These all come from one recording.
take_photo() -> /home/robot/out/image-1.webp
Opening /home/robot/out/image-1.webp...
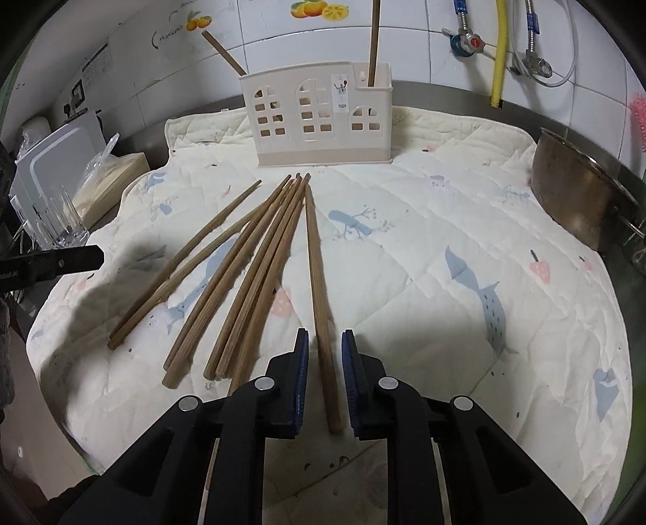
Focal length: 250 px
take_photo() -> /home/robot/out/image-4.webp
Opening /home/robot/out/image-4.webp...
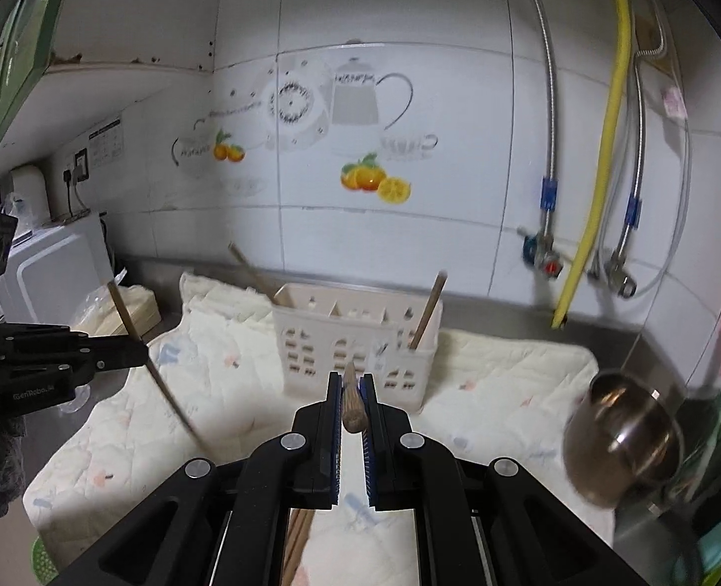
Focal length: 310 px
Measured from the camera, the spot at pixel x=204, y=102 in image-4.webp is 397mm away.
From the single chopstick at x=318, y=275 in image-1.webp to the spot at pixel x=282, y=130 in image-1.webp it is 229mm.
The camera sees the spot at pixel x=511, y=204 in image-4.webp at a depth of 371mm.
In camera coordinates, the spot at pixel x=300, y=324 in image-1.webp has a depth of 146mm.
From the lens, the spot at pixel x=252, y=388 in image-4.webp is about 406mm away.
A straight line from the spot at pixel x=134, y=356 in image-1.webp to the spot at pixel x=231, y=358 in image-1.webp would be 83mm long.
